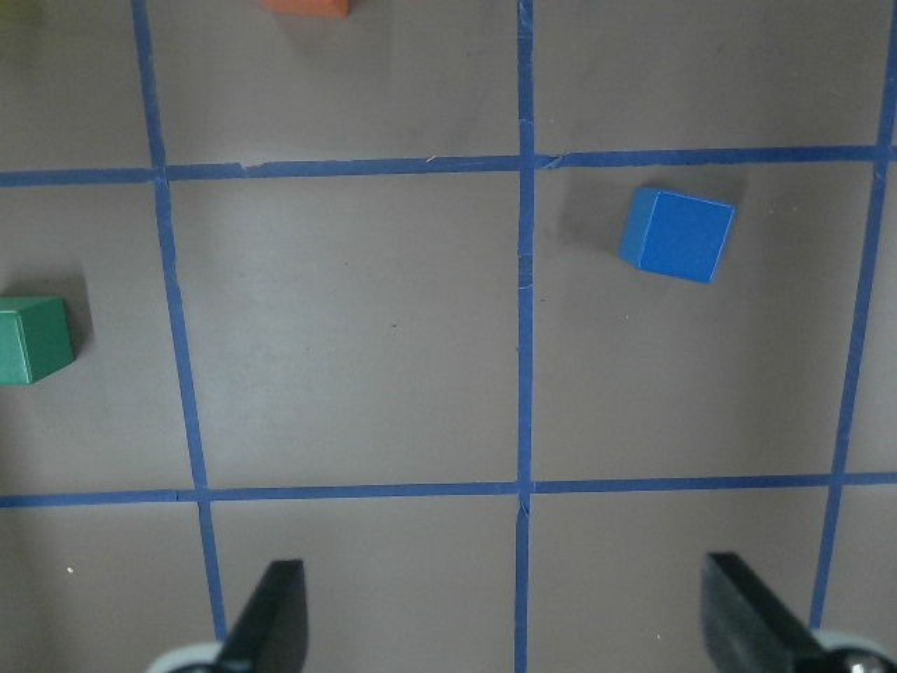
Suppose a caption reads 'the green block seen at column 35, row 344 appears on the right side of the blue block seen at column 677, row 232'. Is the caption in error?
yes
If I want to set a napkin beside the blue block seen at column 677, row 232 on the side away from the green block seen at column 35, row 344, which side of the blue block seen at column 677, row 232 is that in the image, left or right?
right
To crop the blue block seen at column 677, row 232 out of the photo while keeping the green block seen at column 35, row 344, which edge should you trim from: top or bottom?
top
